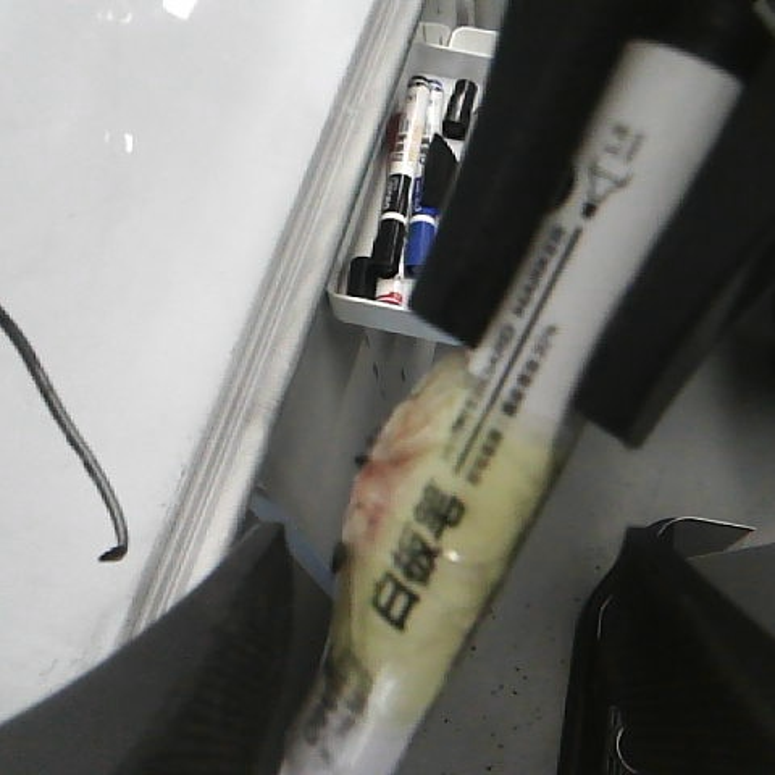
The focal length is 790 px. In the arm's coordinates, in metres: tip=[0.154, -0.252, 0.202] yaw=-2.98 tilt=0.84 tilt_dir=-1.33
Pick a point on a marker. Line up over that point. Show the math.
Marker: at (385, 257)
Going straight down, the gripper lands at: (450, 581)
Offset right in the picture ≈ -0.053 m
Offset up in the picture ≈ 0.227 m
Picture right, in the arm's axes = (cos(yaw), sin(yaw)) = (cos(-2.98), sin(-2.98)) = (-0.987, -0.161)
Picture up, in the arm's axes = (-sin(yaw), cos(yaw)) = (0.161, -0.987)
Move = offset right × picture right + offset up × picture up = -0.053 × (-0.987, -0.161) + 0.227 × (0.161, -0.987) = (0.089, -0.216) m
Goal = tip + move = (0.154, -0.252) + (0.089, -0.216) = (0.243, -0.468) m
Length of the move = √(0.089² + (-0.216)²) = 0.234 m
Lined up to begin with (within 0.02 m)? 0.234 ≥ 0.02, so no
